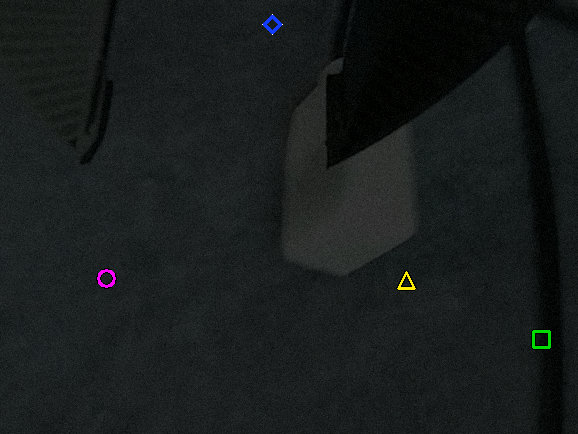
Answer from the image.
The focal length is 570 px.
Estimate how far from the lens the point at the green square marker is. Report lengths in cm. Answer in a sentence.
The camera is 13.8 centimetres from the point at the green square marker.
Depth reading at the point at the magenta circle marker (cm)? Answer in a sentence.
I'd estimate 14.5 centimetres.
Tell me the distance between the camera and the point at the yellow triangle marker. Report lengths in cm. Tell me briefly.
Roughly 14.5 centimetres.
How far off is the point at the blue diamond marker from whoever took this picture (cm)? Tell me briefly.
About 18.0 centimetres from the camera.
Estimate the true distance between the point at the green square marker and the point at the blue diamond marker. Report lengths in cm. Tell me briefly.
Roughly 11.9 centimetres in a straight line.
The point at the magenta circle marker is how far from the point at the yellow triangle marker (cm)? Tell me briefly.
Straight line: 7.5 centimetres.
